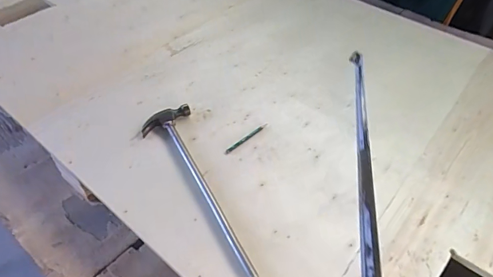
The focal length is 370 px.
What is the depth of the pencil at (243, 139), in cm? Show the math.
Edges: (224, 153), (267, 123)
Real size parallel to the image plane ~ 9.9 cm
Size in pixels = sqrt((267 - 224)**2 + (153 - 123)**2) = 52 px
Distance = focal length * real size / size in pixels = 370 * 9.9 / 52 = 70.4 cm
